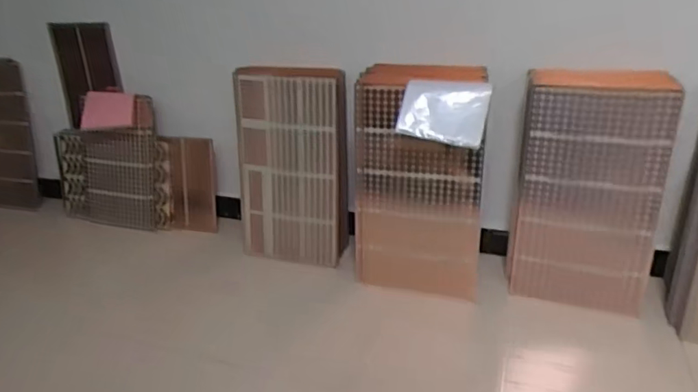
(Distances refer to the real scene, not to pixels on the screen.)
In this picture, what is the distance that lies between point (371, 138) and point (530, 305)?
64.5cm

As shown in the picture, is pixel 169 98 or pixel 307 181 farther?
pixel 169 98

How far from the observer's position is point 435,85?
4.278 feet

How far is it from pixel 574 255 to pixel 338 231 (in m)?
0.678

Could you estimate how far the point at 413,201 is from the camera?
56.94 inches

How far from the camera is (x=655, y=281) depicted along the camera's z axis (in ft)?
4.718

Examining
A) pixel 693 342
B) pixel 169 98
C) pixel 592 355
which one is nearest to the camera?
pixel 693 342

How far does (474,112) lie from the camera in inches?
50.33

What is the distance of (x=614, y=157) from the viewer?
4.289 feet

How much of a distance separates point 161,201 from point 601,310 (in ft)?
4.742

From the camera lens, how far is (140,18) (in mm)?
1778

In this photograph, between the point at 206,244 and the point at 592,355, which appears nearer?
the point at 592,355

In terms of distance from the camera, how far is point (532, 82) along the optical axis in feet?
4.261

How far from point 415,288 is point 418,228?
17.2cm

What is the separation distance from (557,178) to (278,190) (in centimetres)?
81.9

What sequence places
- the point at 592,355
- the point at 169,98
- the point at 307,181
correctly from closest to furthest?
the point at 592,355 → the point at 307,181 → the point at 169,98

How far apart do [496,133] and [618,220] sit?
0.487m

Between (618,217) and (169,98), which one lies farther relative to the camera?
(169,98)

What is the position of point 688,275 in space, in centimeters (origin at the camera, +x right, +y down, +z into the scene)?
(82.3, 19.3, 126.2)

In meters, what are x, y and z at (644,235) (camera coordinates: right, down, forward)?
(0.750, 0.100, 1.324)

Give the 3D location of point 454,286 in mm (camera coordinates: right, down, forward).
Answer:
(295, 254, 1461)

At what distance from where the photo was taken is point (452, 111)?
50.37 inches

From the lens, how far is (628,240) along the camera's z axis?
136.0 cm
